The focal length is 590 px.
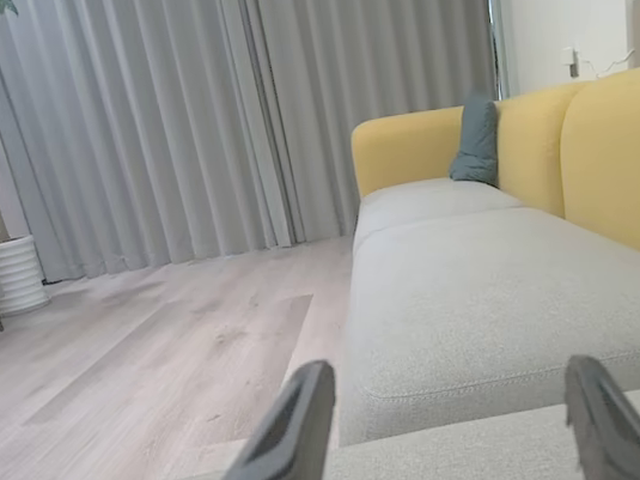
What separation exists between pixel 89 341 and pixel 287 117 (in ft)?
6.286

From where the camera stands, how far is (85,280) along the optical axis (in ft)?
13.181

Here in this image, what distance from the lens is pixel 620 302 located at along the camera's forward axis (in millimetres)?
704

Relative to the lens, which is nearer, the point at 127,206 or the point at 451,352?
the point at 451,352

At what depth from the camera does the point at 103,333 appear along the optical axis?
260.0 cm

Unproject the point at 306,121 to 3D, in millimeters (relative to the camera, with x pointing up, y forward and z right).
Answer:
(720, 3841, -61)

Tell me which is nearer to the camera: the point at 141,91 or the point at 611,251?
the point at 611,251

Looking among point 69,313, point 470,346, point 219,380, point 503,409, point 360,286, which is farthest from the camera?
point 69,313

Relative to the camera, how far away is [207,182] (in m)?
3.915

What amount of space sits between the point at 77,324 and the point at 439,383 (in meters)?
2.498

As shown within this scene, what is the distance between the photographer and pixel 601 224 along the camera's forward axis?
51.79 inches

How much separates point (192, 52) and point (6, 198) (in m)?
1.386

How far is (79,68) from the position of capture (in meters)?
3.910

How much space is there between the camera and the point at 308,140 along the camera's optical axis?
3860 millimetres

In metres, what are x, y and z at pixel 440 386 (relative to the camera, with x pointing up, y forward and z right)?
(-0.166, 0.644, 0.135)

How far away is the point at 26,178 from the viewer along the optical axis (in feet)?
13.251

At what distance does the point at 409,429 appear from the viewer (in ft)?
2.062

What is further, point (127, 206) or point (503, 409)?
point (127, 206)

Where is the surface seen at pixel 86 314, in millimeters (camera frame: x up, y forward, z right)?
(-362, 2994, -1077)

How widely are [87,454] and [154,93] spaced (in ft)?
9.240

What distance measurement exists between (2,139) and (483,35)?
2958 millimetres

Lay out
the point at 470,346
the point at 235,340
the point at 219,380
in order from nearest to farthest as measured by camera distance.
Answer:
the point at 470,346, the point at 219,380, the point at 235,340

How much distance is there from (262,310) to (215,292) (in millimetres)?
552
